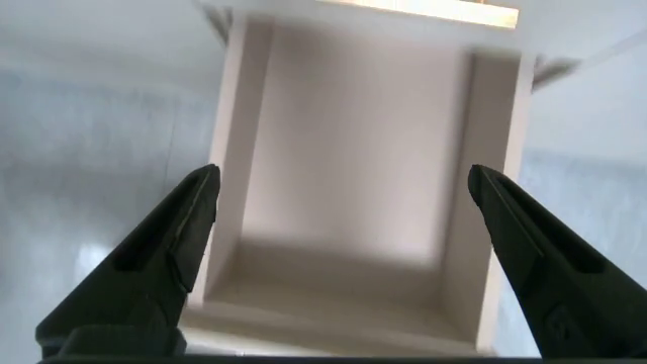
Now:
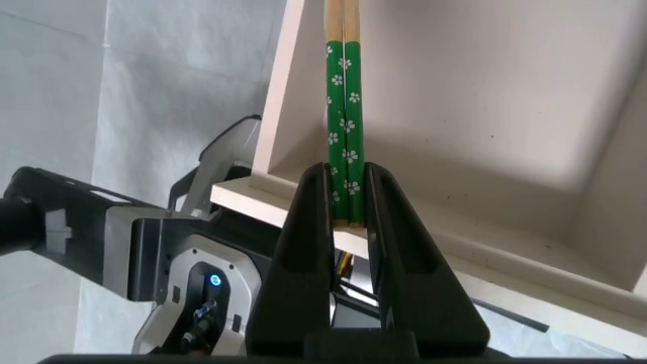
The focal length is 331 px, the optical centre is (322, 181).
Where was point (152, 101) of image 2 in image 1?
[34, 207]
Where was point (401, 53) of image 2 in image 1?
[298, 176]
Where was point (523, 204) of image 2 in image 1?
[405, 284]
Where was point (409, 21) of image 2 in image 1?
[301, 153]
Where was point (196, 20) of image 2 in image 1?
[90, 124]
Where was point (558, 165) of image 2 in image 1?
[423, 249]
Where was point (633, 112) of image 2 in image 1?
[458, 215]
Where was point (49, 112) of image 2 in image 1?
out of view
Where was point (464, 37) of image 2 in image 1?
[343, 164]
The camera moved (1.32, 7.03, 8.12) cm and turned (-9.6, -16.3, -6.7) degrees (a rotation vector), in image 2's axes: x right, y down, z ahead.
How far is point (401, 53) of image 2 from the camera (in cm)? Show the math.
Match in image 1: (298, 176)
Lens distortion: small
With the camera's turn undone = (298, 176) rotated by (9.6, 16.3, 6.7) degrees = (398, 122)
Disparity in y = 122 − 53 = 69 px
Pixels from centre = 122 − 181 = -59 px
Depth = (focal length × move down − pixels from centre × move ahead) / disparity = (331 × 7.03 − (-59) × 8.12) / 69 = (2326.93 − (-479.08)) / 69 = 2806.01 / 69 = 40.7 cm
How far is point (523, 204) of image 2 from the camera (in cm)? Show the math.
Match in image 1: (405, 284)
Lens distortion: small
With the camera's turn undone = (405, 284) rotated by (9.6, 16.3, 6.7) degrees = (499, 249)
Disparity in y = 249 − 204 = 45 px
Pixels from centre = 249 − 181 = 68 px
Depth = (focal length × move down − pixels from centre × move ahead) / disparity = (331 × 7.03 − 68 × 8.12) / 45 = (2326.93 − 552.16) / 45 = 1774.77 / 45 = 39.4 cm
